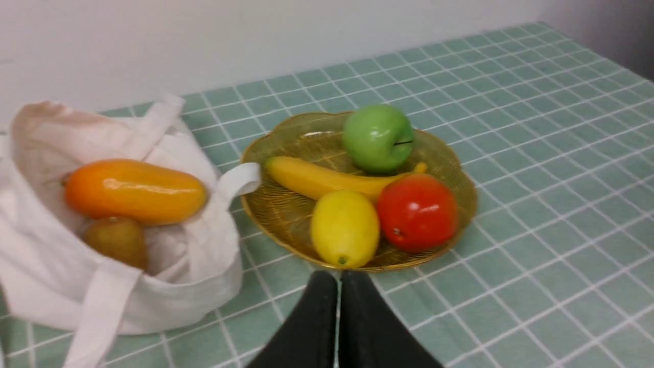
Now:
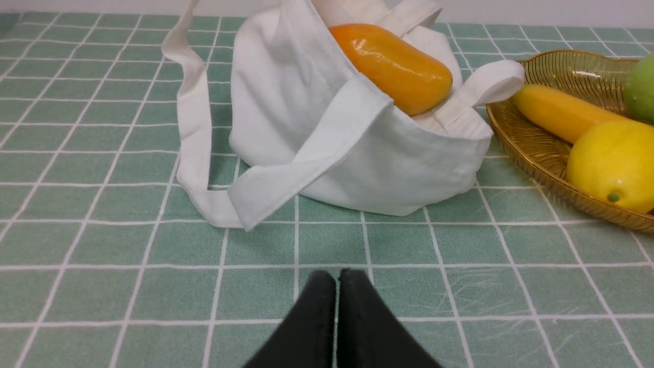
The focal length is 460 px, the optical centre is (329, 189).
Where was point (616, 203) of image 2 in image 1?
[345, 264]
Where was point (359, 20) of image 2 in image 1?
[106, 148]
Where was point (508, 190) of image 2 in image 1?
[277, 262]
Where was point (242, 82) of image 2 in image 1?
[3, 258]
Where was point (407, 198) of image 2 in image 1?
[189, 318]
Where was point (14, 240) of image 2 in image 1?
out of view
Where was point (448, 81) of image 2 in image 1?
[202, 190]
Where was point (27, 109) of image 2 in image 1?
out of view
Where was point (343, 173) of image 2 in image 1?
[125, 319]
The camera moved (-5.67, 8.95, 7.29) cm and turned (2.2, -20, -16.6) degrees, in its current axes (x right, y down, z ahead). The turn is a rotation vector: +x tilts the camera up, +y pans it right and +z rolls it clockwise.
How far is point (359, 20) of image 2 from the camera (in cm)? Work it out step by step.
In image 1: (106, 148)
Lens distortion: small
Corrected for the turn = (106, 148) rotated by (-2.2, 20, 16.6) degrees = (296, 134)
Shift in y = 134 - 20 = 114 px
Pixels from centre = 134 - 189 = -55 px
Depth = (focal length * move down - pixels from centre * move ahead) / shift = (460 * 8.95 - (-55) * 7.29) / 114 = (4117 - (-400.95)) / 114 = 4517.95 / 114 = 39.6 cm
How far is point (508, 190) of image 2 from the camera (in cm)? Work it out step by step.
In image 1: (277, 262)
Lens distortion: small
Corrected for the turn = (277, 262) rotated by (-2.2, 20, 16.6) degrees = (416, 287)
Shift in y = 287 - 190 = 97 px
Pixels from centre = 287 - 189 = 98 px
Depth = (focal length * move down - pixels from centre * move ahead) / shift = (460 * 8.95 - 98 * 7.29) / 97 = (4117 - 714.42) / 97 = 3402.58 / 97 = 35.1 cm
